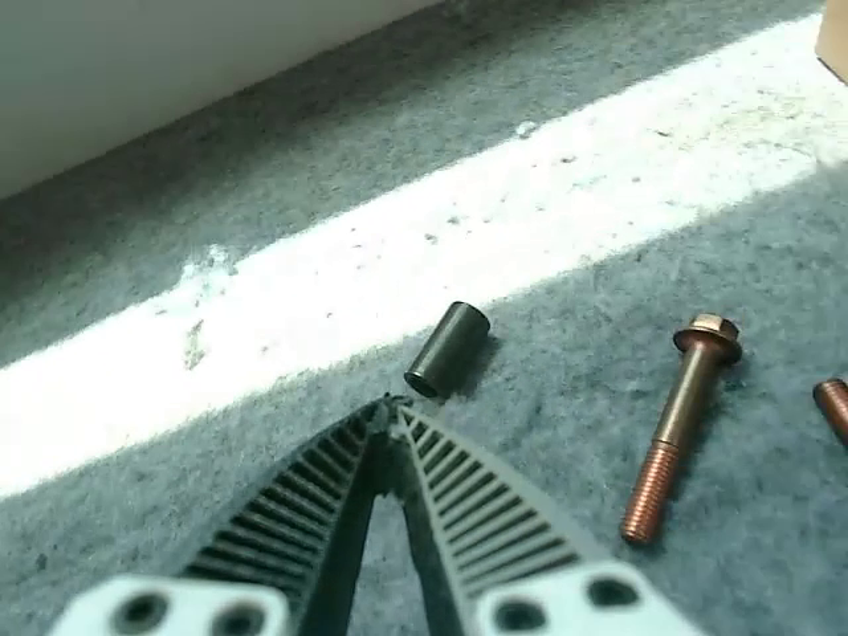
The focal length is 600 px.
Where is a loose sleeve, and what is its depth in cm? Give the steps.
Pixel: (445, 350)
Edge pixels: (422, 394), (478, 310)
Size in the image = √((478 − 422)² + (394 − 310)²) = 101 px
True size ≈ 3.7 cm
Depth = focal length × true size ÷ size in the image = 600 × 3.7 ÷ 101 = 22.0 cm
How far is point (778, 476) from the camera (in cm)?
17.0
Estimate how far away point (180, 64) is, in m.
0.40
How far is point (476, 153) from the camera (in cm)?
30.0
